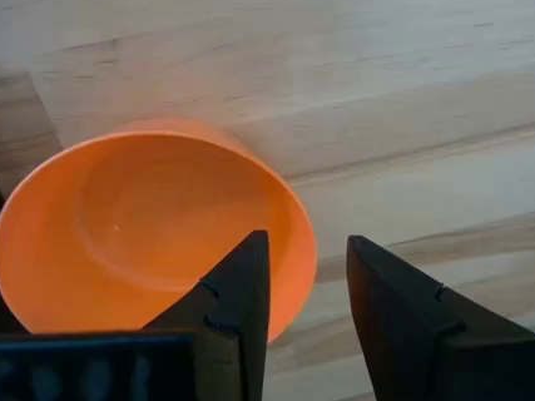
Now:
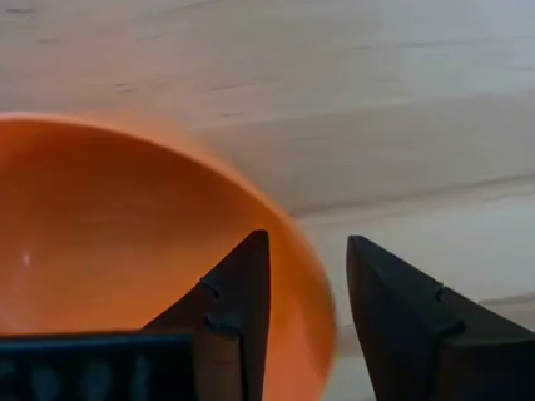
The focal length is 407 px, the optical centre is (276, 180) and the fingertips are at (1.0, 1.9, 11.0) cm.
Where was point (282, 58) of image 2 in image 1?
[279, 75]
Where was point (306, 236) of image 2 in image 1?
[302, 194]
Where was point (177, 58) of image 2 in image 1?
[208, 81]
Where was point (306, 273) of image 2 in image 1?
[300, 222]
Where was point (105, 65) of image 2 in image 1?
[161, 90]
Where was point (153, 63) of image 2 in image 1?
[192, 85]
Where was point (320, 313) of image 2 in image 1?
[312, 247]
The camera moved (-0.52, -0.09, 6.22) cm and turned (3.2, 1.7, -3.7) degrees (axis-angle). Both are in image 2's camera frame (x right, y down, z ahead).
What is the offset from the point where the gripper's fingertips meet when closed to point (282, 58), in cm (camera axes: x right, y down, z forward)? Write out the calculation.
In image 1: (279, 75)
Lens distortion: small
Corrected for the turn = (279, 75) rotated by (-3.2, -1.7, 3.7) degrees = (273, 99)
Parallax in y = 99 − 58 = 41 px
Pixels from centre = 99 − 180 = -81 px
Depth = (focal length × move down − pixels from centre × move ahead) / parallax = (407 × (-0.09) − (-81) × 6.22) / 41 = (-36.63 − (-503.82)) / 41 = 467.19 / 41 = 11.4 cm
Right of the camera = (x − centre x) × depth / focal length = (282 − 276) × 11.4 / 407 = 0.2 cm
Down from the camera = (y − centre y) × depth / focal length = (58 − 180) × 11.4 / 407 = -3.4 cm
Offset = (right, down, depth) − fingertips = (0.2, -3.4, 11.4) − (1.0, 1.9, 11.0) = (-0.8, -5.3, 0.4) cm
Would the fingertips close on that exact spot? no
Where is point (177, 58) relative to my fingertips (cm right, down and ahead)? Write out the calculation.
In image 1: (208, 81)
Lens distortion: small
Corrected for the turn = (208, 81) rotated by (-3.2, -1.7, 3.7) degrees = (202, 100)
Parallax in y = 100 − 58 = 42 px
Pixels from centre = 100 − 180 = -80 px
Depth = (focal length × move down − pixels from centre × move ahead) / parallax = (407 × (-0.09) − (-80) × 6.22) / 42 = (-36.63 − (-497.6)) / 42 = 460.97 / 42 = 11.0 cm
Right of the camera = (x − centre x) × depth / focal length = (177 − 276) × 11.0 / 407 = -2.7 cm
Down from the camera = (y − centre y) × depth / focal length = (58 − 180) × 11.0 / 407 = -3.3 cm
Offset = (right, down, depth) − fingertips = (-2.7, -3.3, 11.0) − (1.0, 1.9, 11.0) = (-3.7, -5.2, 0.0) cm
Would the fingertips close on that exact spot? no
